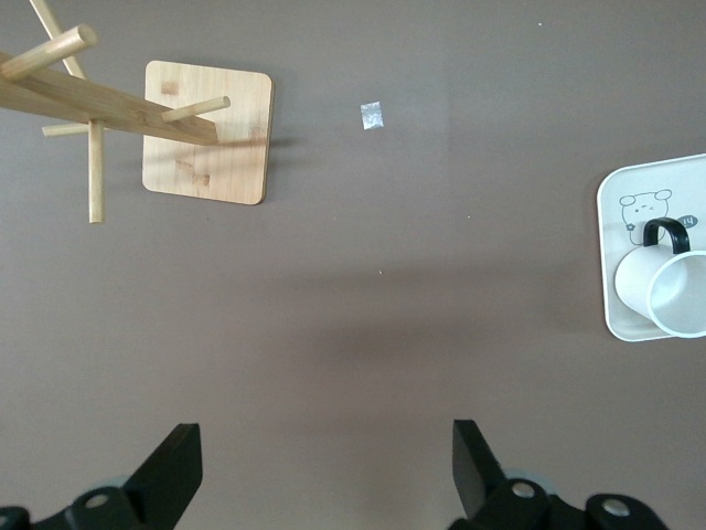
### What depth does the camera see the point at (x=541, y=430) at? No need to be exact.
It's about 58cm away.

### What distance separates the small scrap from the camera? No need to be exact.
It's about 52cm away.

### Camera-to-point at (x=281, y=337) range? No need to be exact.
Around 59cm.

